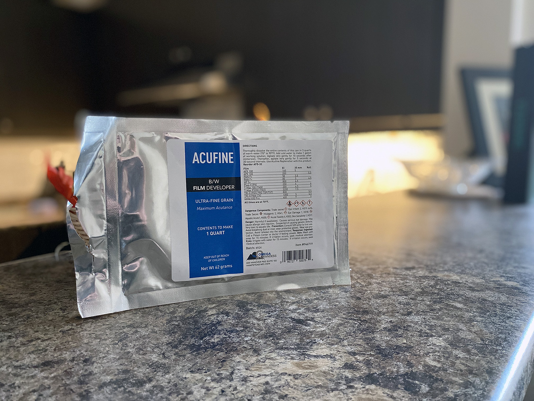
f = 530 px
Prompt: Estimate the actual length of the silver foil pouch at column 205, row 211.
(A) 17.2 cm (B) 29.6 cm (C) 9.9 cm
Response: (A)

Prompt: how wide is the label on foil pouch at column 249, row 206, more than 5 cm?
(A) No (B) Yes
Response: (B)

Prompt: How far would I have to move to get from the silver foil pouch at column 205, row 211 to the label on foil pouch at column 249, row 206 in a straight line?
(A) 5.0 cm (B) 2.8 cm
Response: (B)

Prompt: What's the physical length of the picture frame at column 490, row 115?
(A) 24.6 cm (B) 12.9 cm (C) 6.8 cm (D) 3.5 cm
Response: (A)

